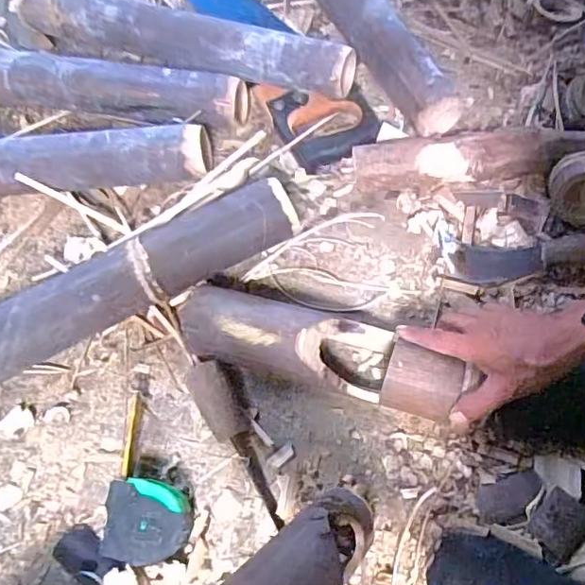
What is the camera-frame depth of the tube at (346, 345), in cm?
57.0
